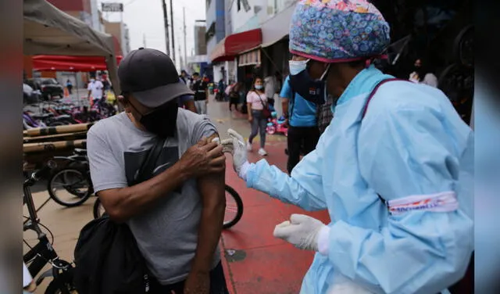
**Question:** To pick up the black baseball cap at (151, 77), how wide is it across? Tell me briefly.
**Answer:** Just about 0.18 m.

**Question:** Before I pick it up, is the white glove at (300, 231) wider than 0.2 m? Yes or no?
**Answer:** no

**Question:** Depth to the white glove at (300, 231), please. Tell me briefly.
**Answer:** Estimated at 1.33 m.

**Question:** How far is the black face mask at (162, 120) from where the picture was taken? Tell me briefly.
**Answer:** Its depth is about 1.51 m.

